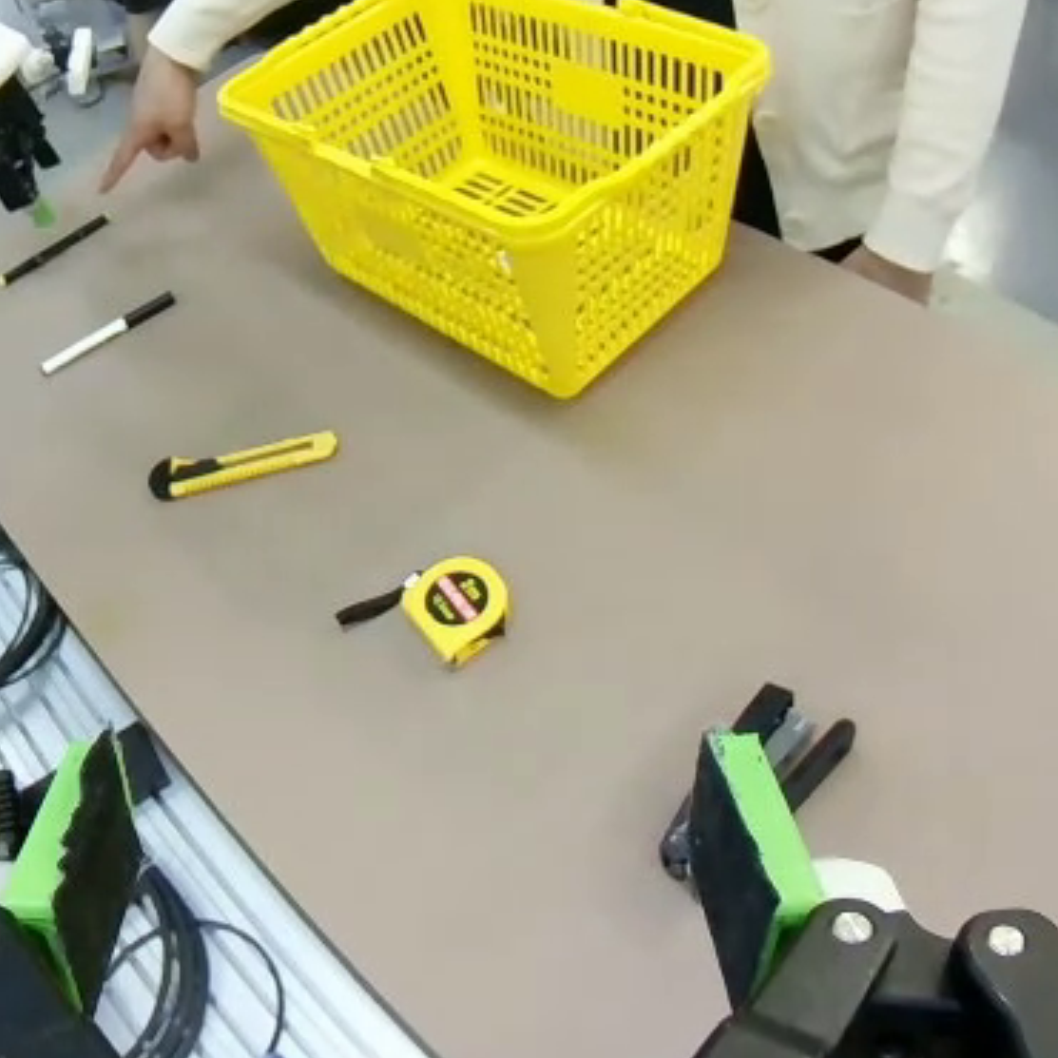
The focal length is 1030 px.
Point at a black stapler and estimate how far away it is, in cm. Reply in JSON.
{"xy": [828, 759], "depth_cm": 48.2}
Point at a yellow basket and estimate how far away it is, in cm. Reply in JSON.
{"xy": [500, 155], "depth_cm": 91.8}
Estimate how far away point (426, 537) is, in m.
0.674
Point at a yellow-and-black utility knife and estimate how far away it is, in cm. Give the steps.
Location: (243, 469)
Edge pixels: (148, 483), (337, 451)
Apparent size = sqrt((337 - 148)**2 + (483 - 451)**2) = 192 px
Physical size ~ 14.4 cm
Distance = focal length * physical size / apparent size = 1030 * 14.4 / 192 = 77.2 cm
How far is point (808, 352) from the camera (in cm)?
70.0
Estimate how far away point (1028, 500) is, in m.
0.577
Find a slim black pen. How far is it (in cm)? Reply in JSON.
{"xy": [55, 246], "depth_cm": 103.1}
